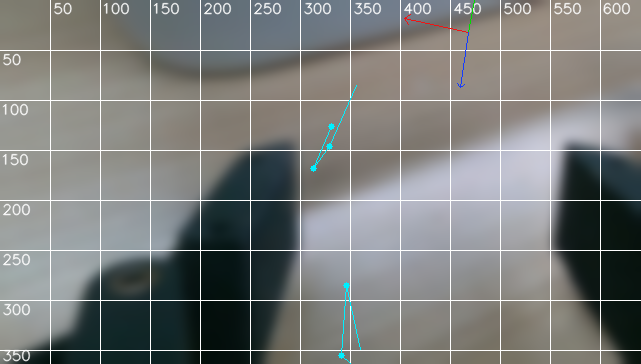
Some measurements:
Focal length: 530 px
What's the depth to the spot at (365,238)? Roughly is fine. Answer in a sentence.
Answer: The spot at (365,238) lies at roughly 12 centimeters from the camera.
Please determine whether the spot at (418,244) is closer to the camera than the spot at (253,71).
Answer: yes
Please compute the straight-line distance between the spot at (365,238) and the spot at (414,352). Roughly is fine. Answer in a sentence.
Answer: The spot at (414,352) lies at a distance from the spot at (365,238) of about 3 centimeters.
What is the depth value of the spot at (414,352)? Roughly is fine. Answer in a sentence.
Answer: Seen from the camera, the spot at (414,352) lies at a depth of 11 centimeters.
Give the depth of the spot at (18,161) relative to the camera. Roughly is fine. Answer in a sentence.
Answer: From the lens, the spot at (18,161) is about 14 centimeters away.
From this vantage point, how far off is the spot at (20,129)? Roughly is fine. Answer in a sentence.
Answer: By my estimate, the spot at (20,129) is 14 centimeters from the camera.
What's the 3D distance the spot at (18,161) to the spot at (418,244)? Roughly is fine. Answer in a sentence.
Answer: The estimated distance from the spot at (418,244) to the spot at (18,161) is 10 centimeters.
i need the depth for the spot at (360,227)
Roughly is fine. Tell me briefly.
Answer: The spot at (360,227) is at a depth of 13 centimeters.
